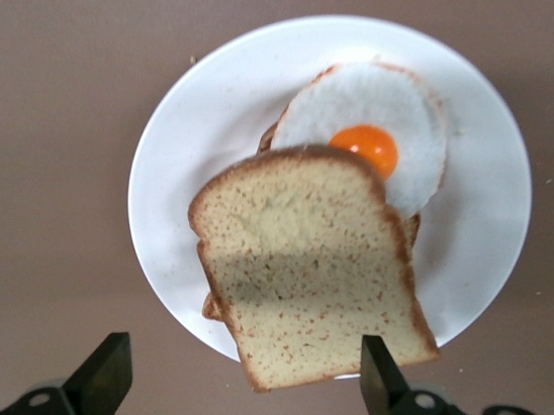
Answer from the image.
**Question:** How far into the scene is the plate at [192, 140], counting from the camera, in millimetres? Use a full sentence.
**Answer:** The distance between the lens and the plate at [192, 140] is 211 millimeters.

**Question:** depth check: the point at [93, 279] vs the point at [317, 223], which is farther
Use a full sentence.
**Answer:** Checking the point at [93, 279] against the point at [317, 223], the farther from the camera turns out to be the point at [93, 279].

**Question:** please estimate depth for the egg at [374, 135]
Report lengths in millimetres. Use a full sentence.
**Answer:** The photo places the egg at [374, 135] at a depth of 195 millimeters.

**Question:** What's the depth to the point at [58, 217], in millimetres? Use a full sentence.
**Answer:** The depth at the point at [58, 217] is 266 millimeters.

